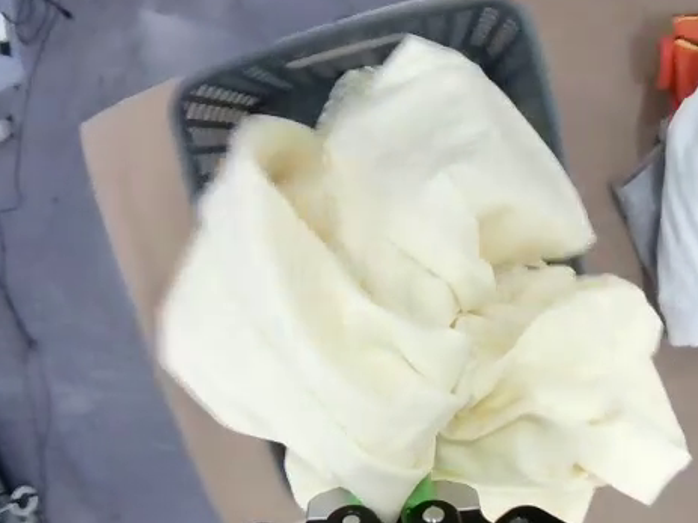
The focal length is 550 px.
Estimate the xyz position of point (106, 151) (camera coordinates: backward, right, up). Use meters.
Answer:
(-0.461, -0.222, 0.102)

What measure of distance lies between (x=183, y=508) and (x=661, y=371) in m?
1.618

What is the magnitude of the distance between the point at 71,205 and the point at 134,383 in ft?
1.829

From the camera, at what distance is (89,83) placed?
134.6cm

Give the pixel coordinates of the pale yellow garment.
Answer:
(409, 314)

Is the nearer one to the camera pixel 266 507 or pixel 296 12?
pixel 266 507

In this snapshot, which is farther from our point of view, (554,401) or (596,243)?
(596,243)

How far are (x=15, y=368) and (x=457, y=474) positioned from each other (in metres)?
1.898

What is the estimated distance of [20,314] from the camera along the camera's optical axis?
1.547m

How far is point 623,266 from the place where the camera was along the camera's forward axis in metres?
0.418

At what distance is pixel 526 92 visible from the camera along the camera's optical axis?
0.305 metres

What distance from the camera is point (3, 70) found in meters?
1.290

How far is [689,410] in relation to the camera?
43.8 cm

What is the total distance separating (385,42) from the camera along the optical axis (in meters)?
0.317

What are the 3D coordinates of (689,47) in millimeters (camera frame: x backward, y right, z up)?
(-322, 244, 160)

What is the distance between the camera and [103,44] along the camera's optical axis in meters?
1.317

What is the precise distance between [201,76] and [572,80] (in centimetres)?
27.9

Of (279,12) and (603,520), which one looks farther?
(279,12)

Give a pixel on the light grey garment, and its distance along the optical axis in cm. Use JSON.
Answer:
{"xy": [635, 201], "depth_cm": 38.9}
